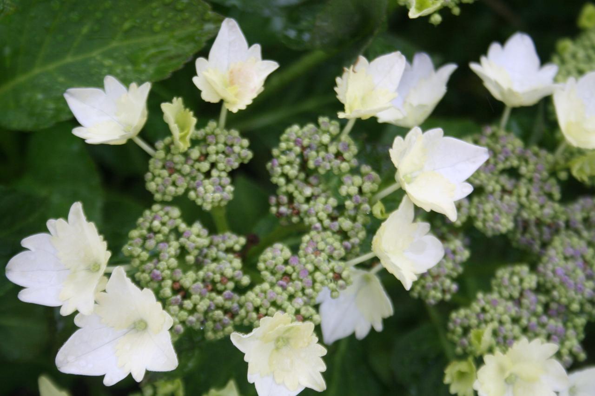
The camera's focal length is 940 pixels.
**Question:** What depth does the camera see the white sterile floret at column 120, row 334 at?
A. 55.2 centimeters
B. 29.1 centimeters
**Answer:** B. 29.1 centimeters

**Question:** Tell me how far into the scene the spot at pixel column 384, row 85 sits, measured from the camera.
A. 17.7 centimeters
B. 31.4 centimeters
**Answer:** B. 31.4 centimeters

**Question:** Give me the range from the camera to the flower bud cluster at column 322, row 182.
A. 49.4 centimeters
B. 31.8 centimeters
C. 20.4 centimeters
D. 76.9 centimeters
**Answer:** B. 31.8 centimeters

**Question:** The white petal at column 92, row 351 — depth?
A. 19.7 centimeters
B. 13.5 centimeters
C. 28.9 centimeters
**Answer:** C. 28.9 centimeters

**Question:** Can you tell if the spot at pixel column 467, row 42 is more than 20 centimeters away from the camera?
A. No
B. Yes
**Answer:** B. Yes

**Question:** what is distance of the spot at pixel column 540, row 200 to the camera
A. 17.4 centimeters
B. 68.8 centimeters
C. 137.0 centimeters
D. 34.6 centimeters
**Answer:** D. 34.6 centimeters

